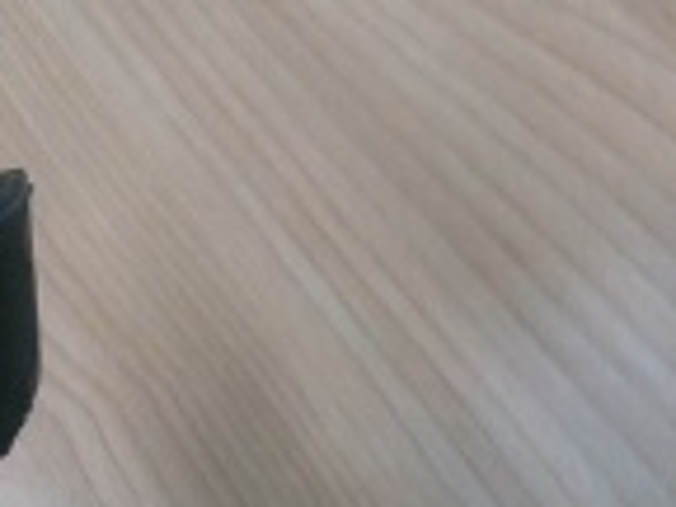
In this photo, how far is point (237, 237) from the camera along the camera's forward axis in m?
0.165

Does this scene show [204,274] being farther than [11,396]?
Yes

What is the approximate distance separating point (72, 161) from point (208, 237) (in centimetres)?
2.9

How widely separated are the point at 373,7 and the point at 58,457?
0.323 ft

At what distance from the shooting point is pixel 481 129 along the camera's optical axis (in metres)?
0.174

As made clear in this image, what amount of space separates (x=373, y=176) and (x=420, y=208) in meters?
0.010

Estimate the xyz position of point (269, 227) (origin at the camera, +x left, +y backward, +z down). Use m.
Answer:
(0.011, -0.166, -0.004)

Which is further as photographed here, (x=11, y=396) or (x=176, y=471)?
(x=176, y=471)

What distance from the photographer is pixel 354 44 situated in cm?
18.5

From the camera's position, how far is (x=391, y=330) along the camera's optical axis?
0.155 metres

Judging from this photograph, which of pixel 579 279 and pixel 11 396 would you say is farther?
pixel 579 279

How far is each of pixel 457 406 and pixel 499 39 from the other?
72 millimetres

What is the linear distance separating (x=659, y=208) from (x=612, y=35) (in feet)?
0.125

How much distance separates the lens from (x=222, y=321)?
157 millimetres

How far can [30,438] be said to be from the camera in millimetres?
149

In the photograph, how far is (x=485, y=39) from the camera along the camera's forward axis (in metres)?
0.185

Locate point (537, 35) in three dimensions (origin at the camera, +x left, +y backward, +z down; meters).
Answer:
(-0.036, -0.185, -0.040)

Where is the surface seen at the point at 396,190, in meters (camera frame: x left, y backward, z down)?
(-0.010, -0.169, -0.011)

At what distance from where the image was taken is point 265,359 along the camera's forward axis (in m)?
0.154

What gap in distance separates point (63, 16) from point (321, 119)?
2.23 inches

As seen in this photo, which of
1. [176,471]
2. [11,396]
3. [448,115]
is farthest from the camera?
[448,115]

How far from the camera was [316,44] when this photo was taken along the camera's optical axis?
18.6cm

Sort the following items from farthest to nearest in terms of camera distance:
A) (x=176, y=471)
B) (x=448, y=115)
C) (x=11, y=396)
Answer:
(x=448, y=115)
(x=176, y=471)
(x=11, y=396)
